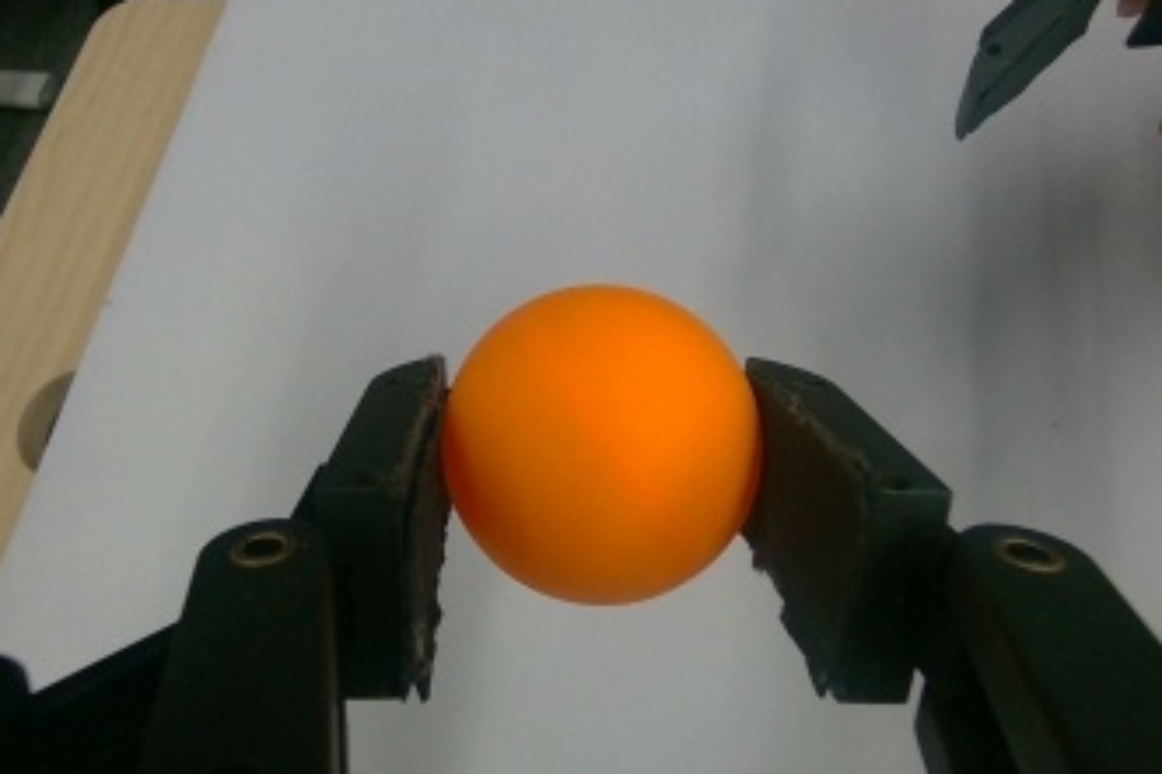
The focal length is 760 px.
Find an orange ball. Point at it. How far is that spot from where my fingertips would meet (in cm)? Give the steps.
Where the fingertips would meet: at (593, 421), depth ≈ 11.4 cm
Orange ball: at (603, 422), depth ≈ 7.5 cm
Forward = object depth - fingertip depth = 7.5 - 11.4 = -3.9 cm
Right of the fingertips ≈ -0.2 cm
Down from the fingertips ≈ -0.2 cm
Distance = √(forward² + right² + down²) = √((-3.9)² + (-0.2)² + (-0.2)²) = 3.9 cm
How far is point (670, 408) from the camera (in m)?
0.076
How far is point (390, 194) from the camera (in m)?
0.332
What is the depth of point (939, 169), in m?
0.304
